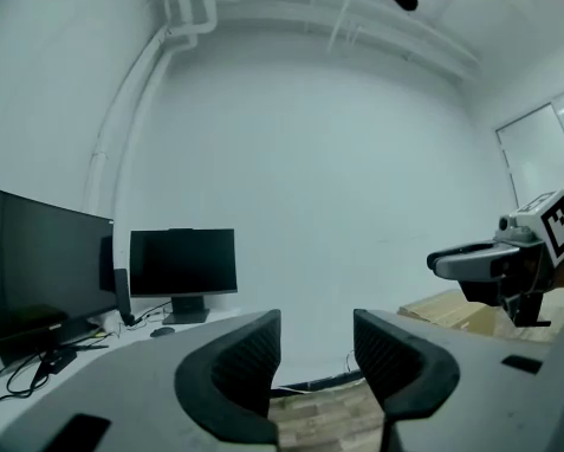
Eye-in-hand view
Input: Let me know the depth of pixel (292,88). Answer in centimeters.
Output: 131 cm, roughly.
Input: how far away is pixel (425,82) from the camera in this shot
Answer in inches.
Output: I'd estimate 61 in.
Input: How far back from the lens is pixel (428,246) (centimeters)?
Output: Roughly 122 cm.
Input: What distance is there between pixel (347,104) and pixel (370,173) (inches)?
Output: Close to 27 in.
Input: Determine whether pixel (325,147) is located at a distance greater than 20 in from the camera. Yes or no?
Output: yes
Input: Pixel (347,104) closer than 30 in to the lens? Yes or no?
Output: no
